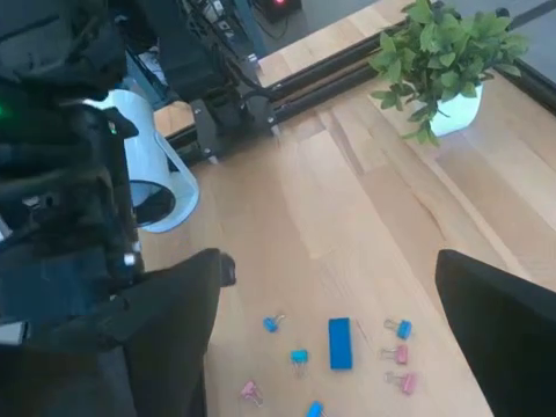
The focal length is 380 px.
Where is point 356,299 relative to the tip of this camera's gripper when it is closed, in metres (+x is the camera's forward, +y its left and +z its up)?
(0.280, -0.065, -0.077)

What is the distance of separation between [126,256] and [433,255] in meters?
0.30

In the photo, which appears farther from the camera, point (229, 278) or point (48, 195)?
point (229, 278)

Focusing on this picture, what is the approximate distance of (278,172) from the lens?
0.53m

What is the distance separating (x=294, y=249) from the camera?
1.471 feet

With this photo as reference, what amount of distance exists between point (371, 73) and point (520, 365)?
1.821 feet

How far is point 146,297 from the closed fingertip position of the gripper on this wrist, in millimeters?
54

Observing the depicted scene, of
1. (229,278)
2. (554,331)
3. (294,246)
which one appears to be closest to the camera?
(554,331)

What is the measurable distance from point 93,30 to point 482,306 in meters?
0.25

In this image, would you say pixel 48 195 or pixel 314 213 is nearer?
pixel 48 195

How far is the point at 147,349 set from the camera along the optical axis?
66mm

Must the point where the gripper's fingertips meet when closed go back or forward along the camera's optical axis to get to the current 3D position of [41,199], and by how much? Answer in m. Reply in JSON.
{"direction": "forward", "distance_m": 0.097}

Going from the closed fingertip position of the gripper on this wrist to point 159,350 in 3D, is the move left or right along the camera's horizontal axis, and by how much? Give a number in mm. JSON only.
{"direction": "left", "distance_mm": 39}

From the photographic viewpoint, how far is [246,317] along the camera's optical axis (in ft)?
1.39

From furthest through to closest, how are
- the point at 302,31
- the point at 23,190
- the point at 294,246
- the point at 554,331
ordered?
the point at 302,31
the point at 294,246
the point at 23,190
the point at 554,331

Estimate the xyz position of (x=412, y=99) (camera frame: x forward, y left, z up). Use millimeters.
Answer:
(414, -153, 124)

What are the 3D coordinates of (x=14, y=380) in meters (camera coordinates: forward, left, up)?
(0.040, 0.027, -0.018)

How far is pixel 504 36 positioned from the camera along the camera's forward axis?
35.6 centimetres

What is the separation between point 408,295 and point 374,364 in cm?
7.5

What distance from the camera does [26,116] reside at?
0.19 m

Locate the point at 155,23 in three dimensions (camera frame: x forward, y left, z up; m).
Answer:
(0.432, 0.139, 0.211)

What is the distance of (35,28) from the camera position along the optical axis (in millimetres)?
219

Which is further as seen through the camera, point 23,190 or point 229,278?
point 229,278

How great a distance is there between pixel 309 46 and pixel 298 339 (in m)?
0.51

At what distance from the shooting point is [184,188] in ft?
1.82

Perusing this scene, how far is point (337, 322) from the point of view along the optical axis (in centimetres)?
37.7

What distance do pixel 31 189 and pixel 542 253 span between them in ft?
1.35
